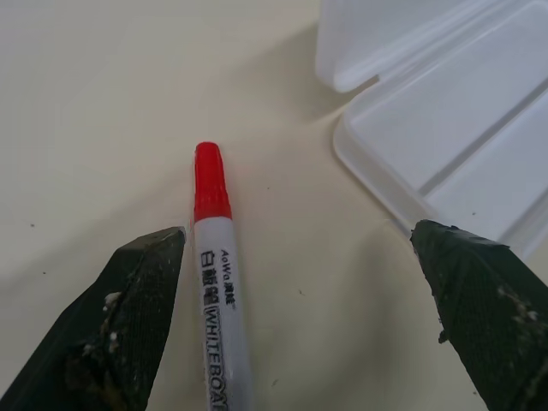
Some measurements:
depth from camera for the spot at (318, 134)
(Unit: centimetres) Tell me briefly.
Answer: 16.5 centimetres from the camera.
Relative to the spot at (499, 276), how far back does the spot at (497, 116) sit? (Unit: centimetres) Tell me briefly.
Answer: 11.0 centimetres farther.
Give me the range from the camera to the spot at (365, 159). (Unit: centimetres) Answer in a sentence.
Answer: The depth is 15.2 centimetres.
Distance of the spot at (391, 99) from the lens? (Unit: centimetres) Answer in a sentence.
Answer: The depth is 17.2 centimetres.
Tell me the distance between the camera and the spot at (409, 223). (Unit: centimetres) Tell me briefly.
Answer: Looks like 14.7 centimetres.
From where this photo was taken, how far away is the spot at (477, 146)? (Unit: centimetres) Tell me briefly.
Answer: 16.7 centimetres.
Give the 3D distance separating the spot at (409, 223) and the spot at (477, 146). (Unit: centimetres) Tell me briefly.
Answer: About 6.0 centimetres, straight-line.
